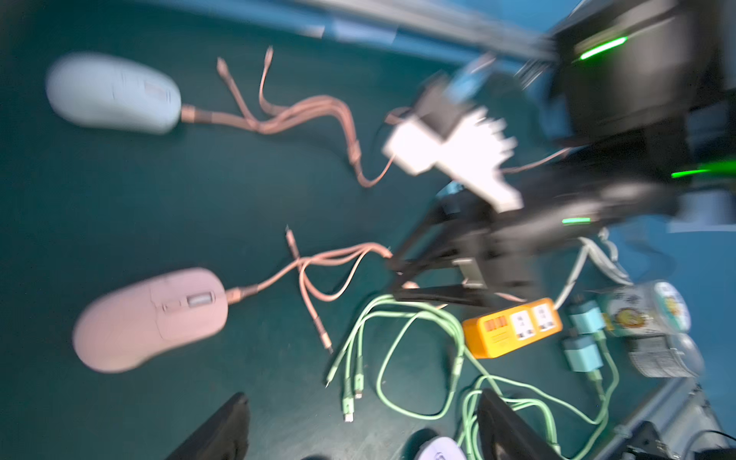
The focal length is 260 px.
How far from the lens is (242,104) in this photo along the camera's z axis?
332 millimetres

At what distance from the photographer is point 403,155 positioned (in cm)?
15.1

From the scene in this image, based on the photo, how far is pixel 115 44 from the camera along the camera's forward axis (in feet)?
0.977

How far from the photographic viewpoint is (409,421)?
0.287 meters

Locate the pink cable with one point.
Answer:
(275, 276)

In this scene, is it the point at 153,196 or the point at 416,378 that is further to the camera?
the point at 416,378

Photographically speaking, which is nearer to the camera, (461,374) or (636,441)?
(461,374)

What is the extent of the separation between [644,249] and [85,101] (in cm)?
90.8

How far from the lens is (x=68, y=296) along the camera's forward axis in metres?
0.216

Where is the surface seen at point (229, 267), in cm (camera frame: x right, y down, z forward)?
(-13.9, 1.8, 26.7)

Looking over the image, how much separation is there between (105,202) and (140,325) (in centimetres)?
12.8

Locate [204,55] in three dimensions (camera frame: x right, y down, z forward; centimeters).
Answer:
(-20.6, -23.7, 33.5)

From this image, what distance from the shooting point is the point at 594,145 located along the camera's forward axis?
0.149 metres

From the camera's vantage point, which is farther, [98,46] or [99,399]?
[98,46]

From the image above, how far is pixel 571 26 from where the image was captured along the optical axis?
0.446 ft

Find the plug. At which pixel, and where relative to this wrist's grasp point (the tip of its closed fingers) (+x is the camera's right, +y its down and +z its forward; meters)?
(238, 293), offset (-0.125, -0.010, 0.163)

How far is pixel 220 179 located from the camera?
0.293 m

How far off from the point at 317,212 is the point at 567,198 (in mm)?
247

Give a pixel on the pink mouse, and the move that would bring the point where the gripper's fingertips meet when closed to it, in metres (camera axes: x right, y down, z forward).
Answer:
(150,317), offset (-0.172, 0.001, 0.113)

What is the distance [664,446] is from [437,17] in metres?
0.772
